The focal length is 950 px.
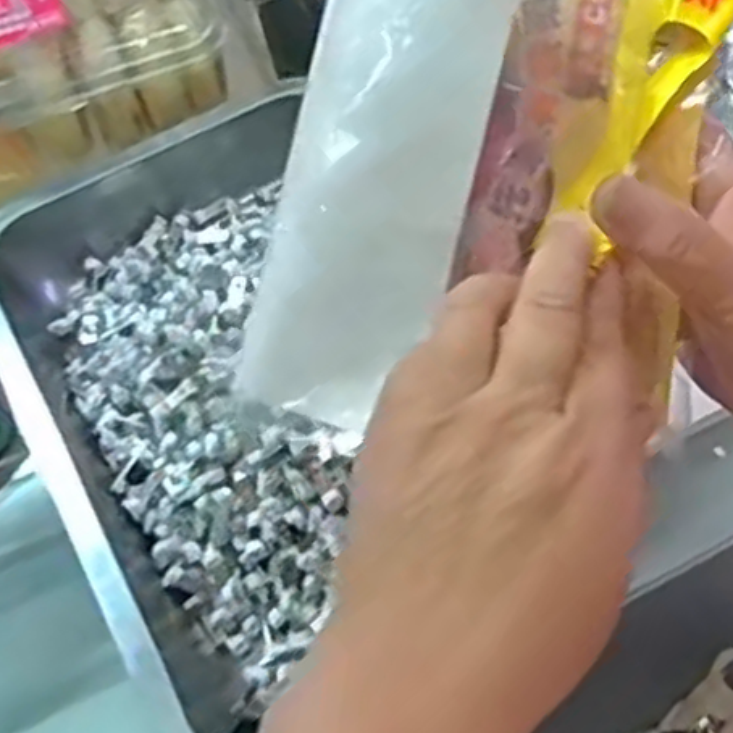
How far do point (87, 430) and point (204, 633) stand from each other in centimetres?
10.5

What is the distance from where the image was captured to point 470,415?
0.268 metres

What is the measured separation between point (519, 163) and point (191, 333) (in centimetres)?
19.8

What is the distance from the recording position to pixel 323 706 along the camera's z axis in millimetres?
255

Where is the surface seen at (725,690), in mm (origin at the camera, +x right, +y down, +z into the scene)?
(128, 114, 341)

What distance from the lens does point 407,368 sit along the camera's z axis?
0.285m

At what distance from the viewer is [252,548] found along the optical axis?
43.3cm

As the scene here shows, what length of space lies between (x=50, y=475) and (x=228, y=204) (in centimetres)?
17.6

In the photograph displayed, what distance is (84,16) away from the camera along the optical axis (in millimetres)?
530

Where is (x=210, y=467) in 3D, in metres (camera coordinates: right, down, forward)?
(-0.064, 0.041, 0.447)

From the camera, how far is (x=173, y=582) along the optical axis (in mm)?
440

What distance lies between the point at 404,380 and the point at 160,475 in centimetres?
20.2

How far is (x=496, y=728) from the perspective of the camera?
0.833 feet

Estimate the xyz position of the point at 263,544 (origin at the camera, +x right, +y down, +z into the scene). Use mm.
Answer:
(-40, 72, 434)

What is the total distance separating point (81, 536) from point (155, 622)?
0.045m

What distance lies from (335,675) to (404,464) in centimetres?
5.4

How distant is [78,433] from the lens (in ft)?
1.518

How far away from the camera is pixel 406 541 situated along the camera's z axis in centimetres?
26.2
